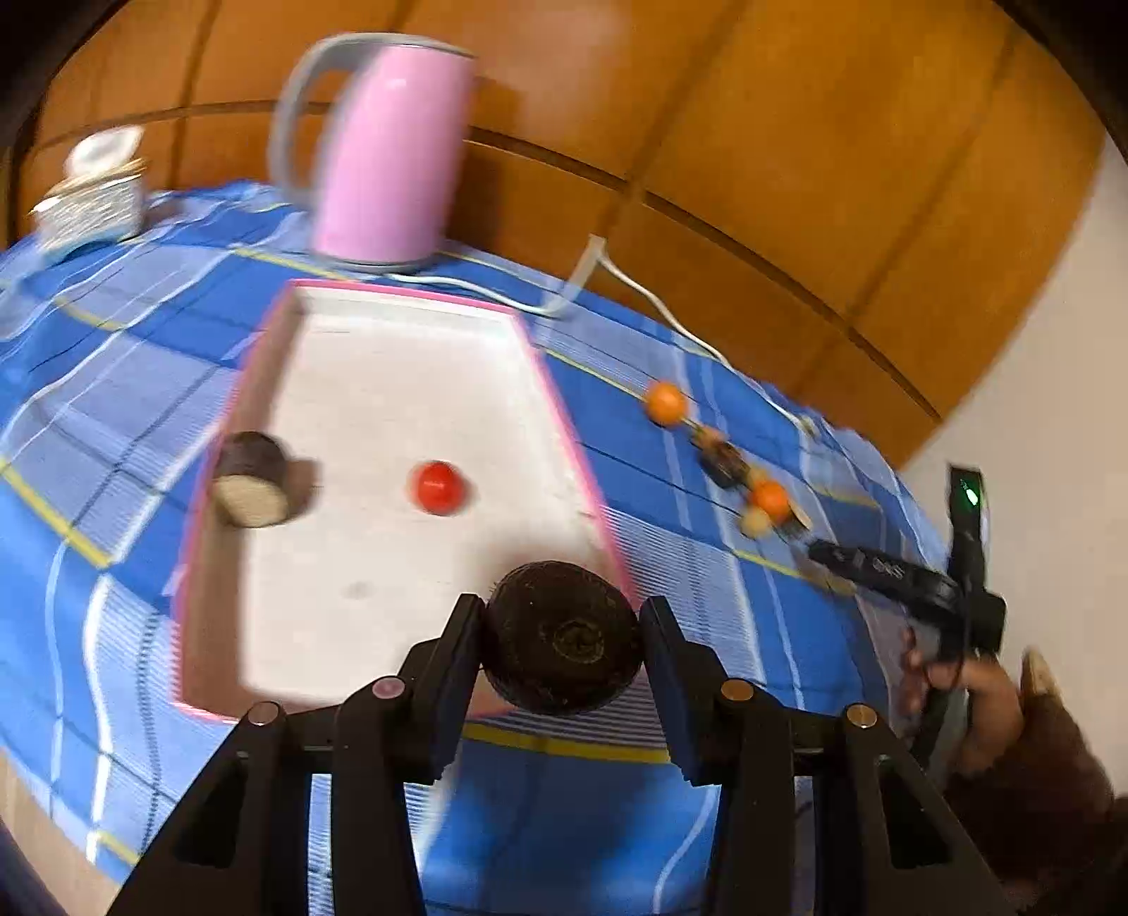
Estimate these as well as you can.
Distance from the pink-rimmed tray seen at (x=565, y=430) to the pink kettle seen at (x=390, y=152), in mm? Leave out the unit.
300
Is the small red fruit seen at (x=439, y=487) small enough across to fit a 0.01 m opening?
No
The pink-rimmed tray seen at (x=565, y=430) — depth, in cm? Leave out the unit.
25.3
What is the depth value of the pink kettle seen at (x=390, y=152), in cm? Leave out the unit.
26.9
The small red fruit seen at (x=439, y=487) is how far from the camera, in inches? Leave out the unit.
7.8
